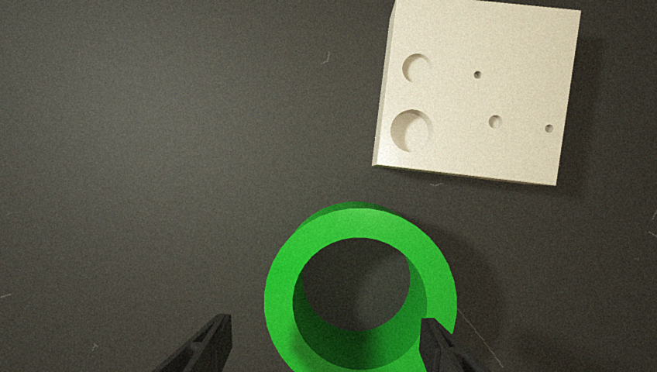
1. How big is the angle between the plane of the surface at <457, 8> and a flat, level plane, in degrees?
0 deg
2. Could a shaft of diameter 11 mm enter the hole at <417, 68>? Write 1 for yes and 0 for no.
1
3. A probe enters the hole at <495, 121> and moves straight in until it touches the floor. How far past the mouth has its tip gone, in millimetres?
5 mm
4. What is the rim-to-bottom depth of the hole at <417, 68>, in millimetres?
5 mm
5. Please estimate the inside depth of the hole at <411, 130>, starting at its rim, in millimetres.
12 mm
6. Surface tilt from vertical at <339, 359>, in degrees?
0 deg
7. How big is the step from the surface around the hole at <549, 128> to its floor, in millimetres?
5 mm
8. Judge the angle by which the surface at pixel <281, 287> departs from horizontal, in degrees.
0 deg
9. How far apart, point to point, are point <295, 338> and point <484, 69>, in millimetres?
190 mm
